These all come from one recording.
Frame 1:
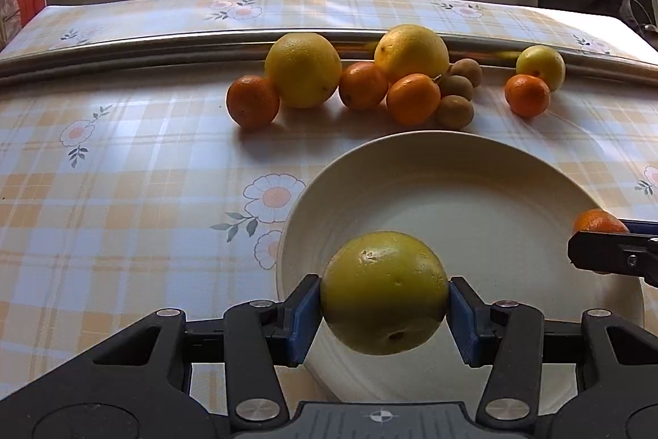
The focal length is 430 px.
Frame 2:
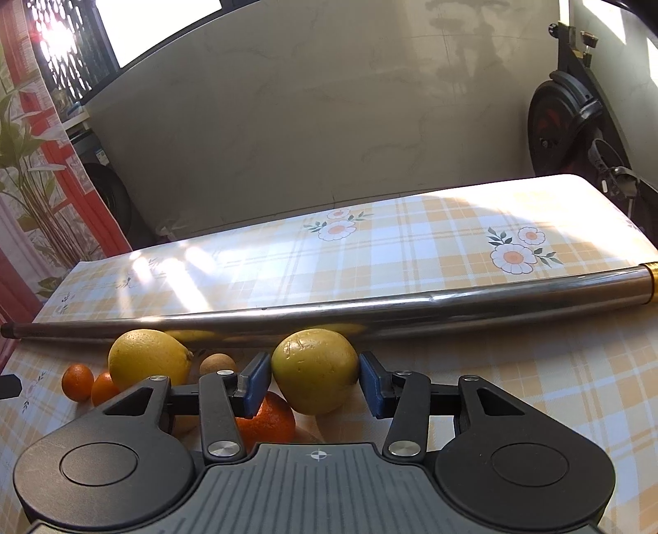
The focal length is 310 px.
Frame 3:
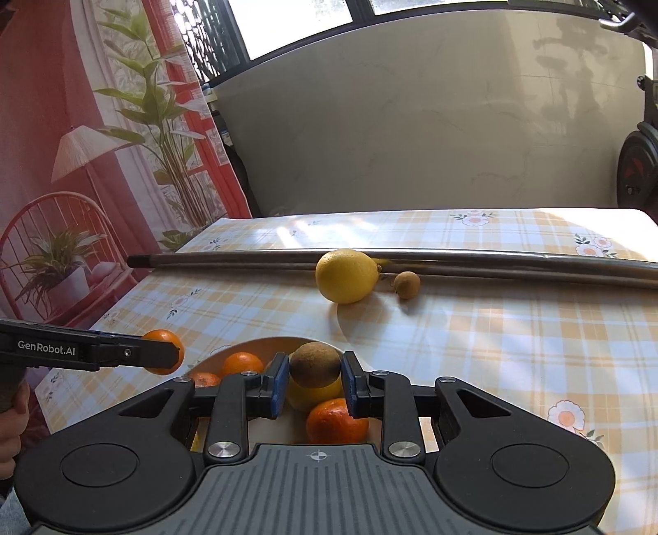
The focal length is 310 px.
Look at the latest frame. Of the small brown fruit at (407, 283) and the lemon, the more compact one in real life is the small brown fruit.
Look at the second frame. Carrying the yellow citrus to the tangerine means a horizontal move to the right in the frame.
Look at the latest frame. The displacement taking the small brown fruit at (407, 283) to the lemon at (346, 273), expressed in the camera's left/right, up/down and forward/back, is 6.0 centimetres to the left, 0.9 centimetres up and 0.3 centimetres forward.
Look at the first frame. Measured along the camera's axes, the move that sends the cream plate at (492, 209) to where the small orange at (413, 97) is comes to 4.8 centimetres to the left, 7.8 centimetres up and 3.2 centimetres forward.
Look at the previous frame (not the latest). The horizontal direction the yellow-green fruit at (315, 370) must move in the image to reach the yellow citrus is left.
